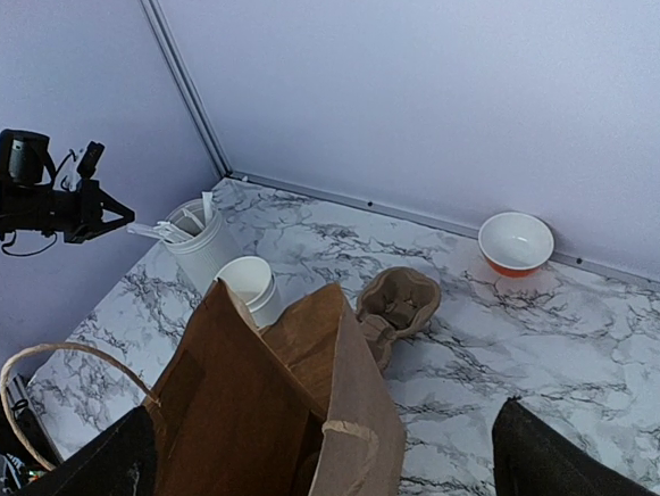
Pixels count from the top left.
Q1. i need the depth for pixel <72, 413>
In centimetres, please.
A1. 56.0 cm

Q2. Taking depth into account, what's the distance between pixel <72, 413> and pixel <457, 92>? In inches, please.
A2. 32.7 in

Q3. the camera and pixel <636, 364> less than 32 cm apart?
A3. no

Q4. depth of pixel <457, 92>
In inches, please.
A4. 19.8 in

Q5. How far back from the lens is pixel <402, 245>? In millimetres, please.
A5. 667 mm

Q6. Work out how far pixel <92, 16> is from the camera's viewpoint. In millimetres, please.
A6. 603 mm

